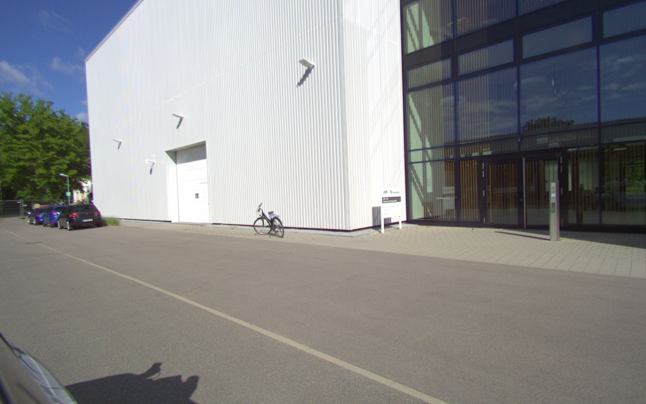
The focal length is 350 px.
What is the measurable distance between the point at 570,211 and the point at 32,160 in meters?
50.5

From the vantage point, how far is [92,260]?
979 cm

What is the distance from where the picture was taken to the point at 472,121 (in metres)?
12.6

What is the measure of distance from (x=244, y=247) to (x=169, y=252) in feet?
7.46

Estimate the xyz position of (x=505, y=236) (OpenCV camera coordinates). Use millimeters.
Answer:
(5271, 970, 10080)

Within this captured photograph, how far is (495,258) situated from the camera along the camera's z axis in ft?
23.1

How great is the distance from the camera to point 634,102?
9.76m

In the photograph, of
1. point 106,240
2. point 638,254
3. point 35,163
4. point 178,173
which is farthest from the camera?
point 35,163

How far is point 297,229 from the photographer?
13659mm

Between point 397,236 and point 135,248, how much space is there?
8870 millimetres

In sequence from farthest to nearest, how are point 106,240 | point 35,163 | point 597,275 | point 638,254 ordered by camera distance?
point 35,163, point 106,240, point 638,254, point 597,275

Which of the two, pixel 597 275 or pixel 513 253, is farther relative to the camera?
pixel 513 253

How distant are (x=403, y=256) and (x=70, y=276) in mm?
7356

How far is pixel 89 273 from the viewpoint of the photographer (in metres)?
7.79

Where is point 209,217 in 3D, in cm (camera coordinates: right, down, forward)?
(-590, 82, 1794)

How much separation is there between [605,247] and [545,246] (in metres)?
1.12

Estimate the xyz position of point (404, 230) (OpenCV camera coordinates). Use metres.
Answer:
(2.97, 1.01, 12.63)

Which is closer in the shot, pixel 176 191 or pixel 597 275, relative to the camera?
pixel 597 275

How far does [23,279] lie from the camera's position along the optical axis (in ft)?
23.8

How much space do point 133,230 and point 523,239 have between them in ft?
59.0

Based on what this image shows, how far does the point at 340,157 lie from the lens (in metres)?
11.9

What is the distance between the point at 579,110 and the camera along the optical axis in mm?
10513

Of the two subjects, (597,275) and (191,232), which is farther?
(191,232)
